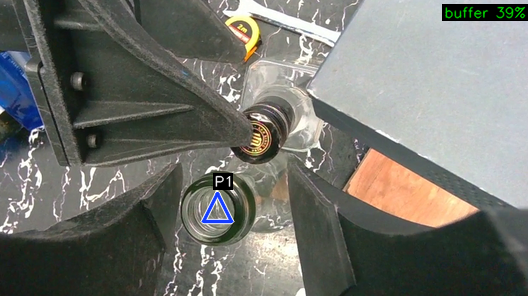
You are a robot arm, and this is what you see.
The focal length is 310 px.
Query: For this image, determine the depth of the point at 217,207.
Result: Approximately 12.9 cm.
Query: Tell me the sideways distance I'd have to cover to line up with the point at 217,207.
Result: 0.7 cm left.
